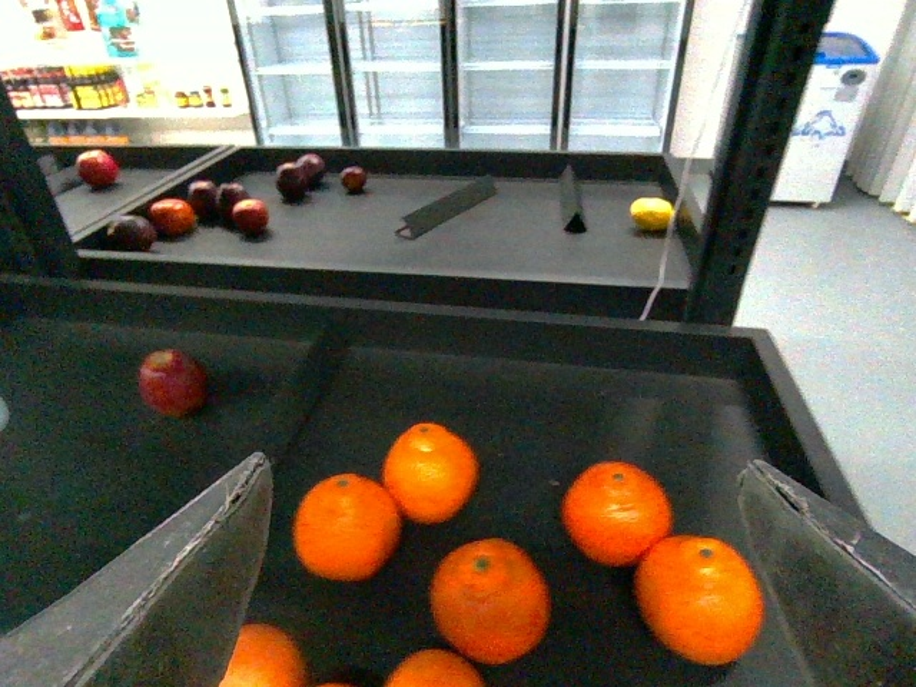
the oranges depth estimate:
0.42 m
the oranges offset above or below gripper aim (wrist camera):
down by 0.30 m
